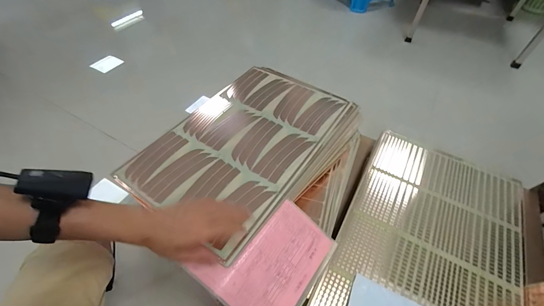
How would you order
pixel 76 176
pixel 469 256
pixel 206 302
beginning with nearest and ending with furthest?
pixel 76 176 < pixel 469 256 < pixel 206 302

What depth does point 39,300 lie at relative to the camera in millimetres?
398

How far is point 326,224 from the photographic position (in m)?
0.565

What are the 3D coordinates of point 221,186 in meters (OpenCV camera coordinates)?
(-0.107, 0.071, 0.544)

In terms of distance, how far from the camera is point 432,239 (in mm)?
595

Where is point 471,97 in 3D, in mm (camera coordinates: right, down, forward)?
(1266, -354, 1625)

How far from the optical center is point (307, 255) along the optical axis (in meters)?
0.501

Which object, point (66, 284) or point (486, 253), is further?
point (486, 253)

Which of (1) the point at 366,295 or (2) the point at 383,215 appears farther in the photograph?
(2) the point at 383,215

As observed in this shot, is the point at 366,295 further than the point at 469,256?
No

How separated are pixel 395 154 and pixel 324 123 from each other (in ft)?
0.842

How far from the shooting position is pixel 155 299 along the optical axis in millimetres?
667

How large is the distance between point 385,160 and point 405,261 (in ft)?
0.915

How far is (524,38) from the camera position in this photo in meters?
1.832

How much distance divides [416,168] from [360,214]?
0.783ft

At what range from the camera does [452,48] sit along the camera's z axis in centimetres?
157.9

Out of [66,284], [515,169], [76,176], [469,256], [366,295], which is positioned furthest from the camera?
[515,169]

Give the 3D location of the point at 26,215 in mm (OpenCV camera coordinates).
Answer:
(-289, 73, 301)

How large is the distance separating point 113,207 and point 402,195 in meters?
0.647

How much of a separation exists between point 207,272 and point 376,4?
2296 mm

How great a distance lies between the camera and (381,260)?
56.6 cm

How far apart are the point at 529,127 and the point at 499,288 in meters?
1.504

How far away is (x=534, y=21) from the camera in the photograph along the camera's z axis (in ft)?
5.822
